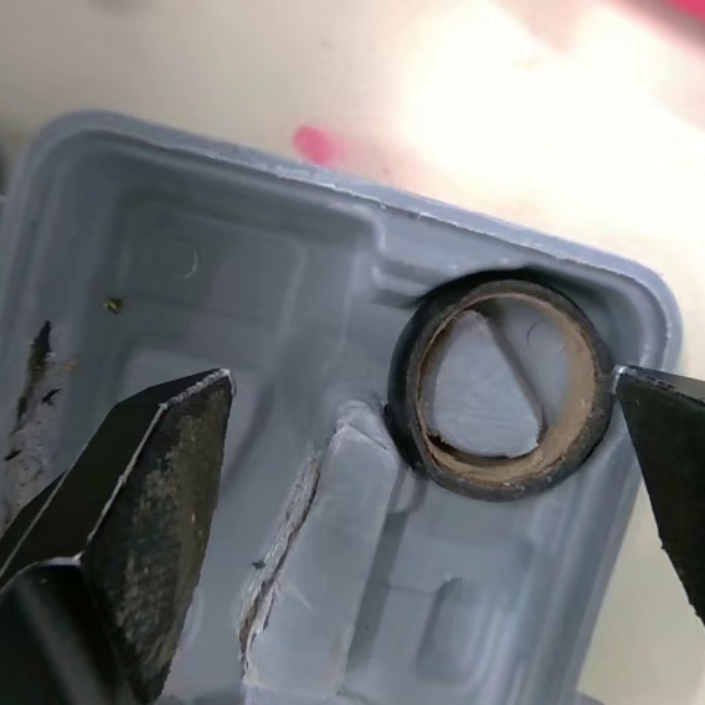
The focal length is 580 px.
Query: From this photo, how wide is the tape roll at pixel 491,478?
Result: 0.042 m
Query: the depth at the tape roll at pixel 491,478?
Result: 0.108 m
